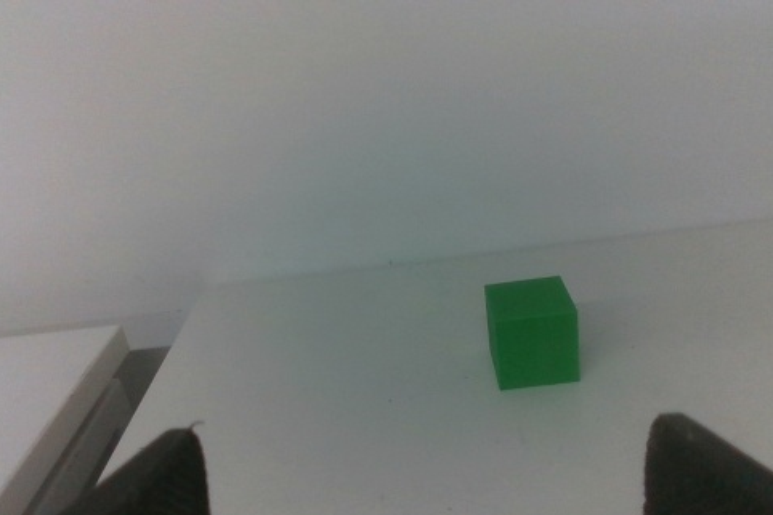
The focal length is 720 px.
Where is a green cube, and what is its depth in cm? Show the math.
Location: (531, 307)
Edges: (527, 279), (539, 384)
Size in the image = √((539 − 527)² + (384 − 279)²) = 106 px
Physical size ≈ 7.0 cm
Depth = focal length × physical size / size in the image = 720 × 7.0 / 106 = 47.5 cm
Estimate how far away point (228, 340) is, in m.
0.571
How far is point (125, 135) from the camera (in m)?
0.614
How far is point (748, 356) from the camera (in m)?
0.458
